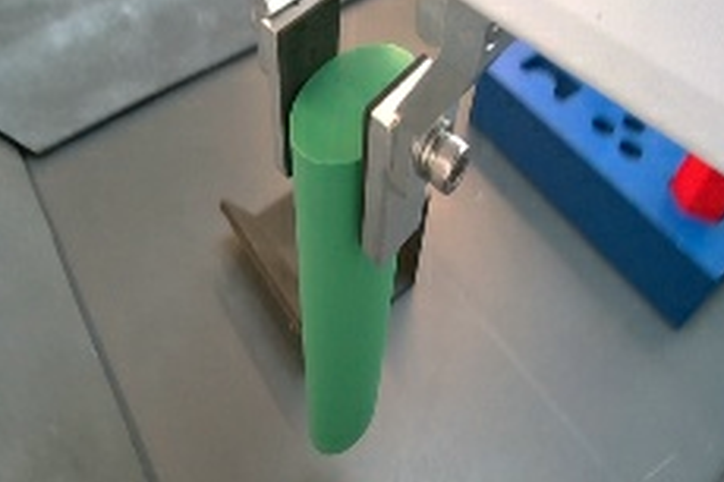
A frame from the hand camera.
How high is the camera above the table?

317 millimetres.

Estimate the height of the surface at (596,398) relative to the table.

0 millimetres.

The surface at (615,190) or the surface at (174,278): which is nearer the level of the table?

The surface at (174,278).

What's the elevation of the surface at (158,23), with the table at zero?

38 millimetres.

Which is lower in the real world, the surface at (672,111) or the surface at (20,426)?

The surface at (20,426).

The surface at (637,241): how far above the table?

30 millimetres.

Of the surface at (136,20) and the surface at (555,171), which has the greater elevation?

The surface at (136,20).

